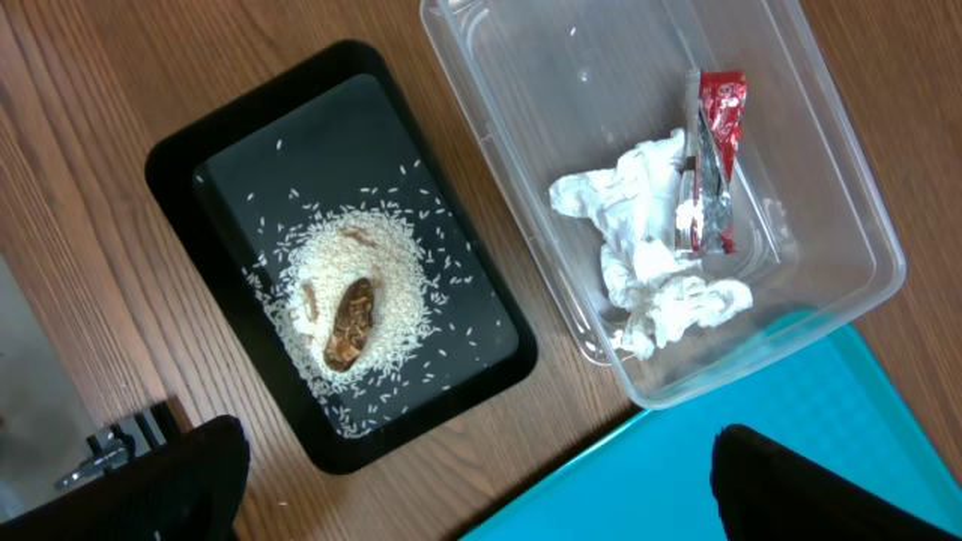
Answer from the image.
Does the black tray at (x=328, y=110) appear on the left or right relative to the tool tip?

Should be left.

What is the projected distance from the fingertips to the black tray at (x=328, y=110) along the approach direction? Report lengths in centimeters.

Estimated 31.3 centimeters.

